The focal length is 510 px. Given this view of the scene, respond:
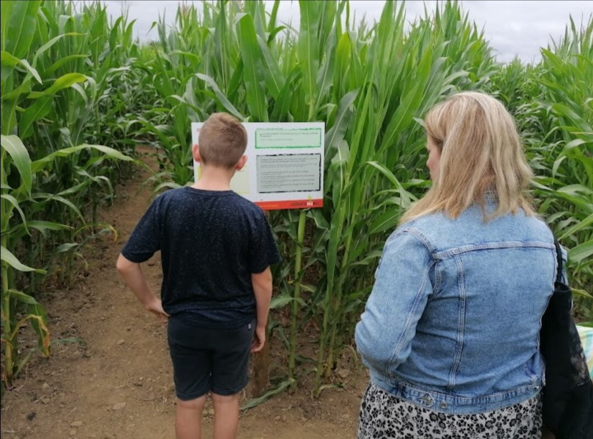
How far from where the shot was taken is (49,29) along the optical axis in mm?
3195

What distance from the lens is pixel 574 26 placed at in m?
4.64

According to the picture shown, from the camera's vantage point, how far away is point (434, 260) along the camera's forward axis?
4.17 feet

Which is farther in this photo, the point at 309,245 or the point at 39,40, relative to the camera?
the point at 309,245

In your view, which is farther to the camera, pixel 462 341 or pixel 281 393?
pixel 281 393

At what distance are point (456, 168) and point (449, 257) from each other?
239 millimetres

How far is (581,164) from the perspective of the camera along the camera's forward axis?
11.6 feet

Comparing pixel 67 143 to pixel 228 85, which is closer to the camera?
pixel 228 85

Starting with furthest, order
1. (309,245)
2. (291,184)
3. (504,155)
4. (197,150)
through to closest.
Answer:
(309,245)
(291,184)
(197,150)
(504,155)

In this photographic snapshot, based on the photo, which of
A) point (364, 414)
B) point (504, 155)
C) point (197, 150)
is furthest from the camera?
point (197, 150)

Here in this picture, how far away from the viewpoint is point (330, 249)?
7.95ft

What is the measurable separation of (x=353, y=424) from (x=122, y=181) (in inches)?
153

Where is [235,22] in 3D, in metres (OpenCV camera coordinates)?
(-0.30, -0.97, 2.52)

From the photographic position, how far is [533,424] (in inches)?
60.4

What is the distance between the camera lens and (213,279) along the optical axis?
2.01m

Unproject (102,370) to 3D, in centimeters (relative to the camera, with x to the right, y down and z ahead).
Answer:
(-117, 91, 308)

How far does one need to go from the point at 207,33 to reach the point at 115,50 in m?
1.88

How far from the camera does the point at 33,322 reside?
8.30 ft

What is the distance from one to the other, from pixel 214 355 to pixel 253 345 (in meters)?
0.27

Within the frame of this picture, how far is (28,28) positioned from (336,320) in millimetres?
1964

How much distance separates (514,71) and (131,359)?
25.0 ft

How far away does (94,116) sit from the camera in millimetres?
3996

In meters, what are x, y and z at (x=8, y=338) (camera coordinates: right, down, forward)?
(-1.43, 0.59, 2.52)
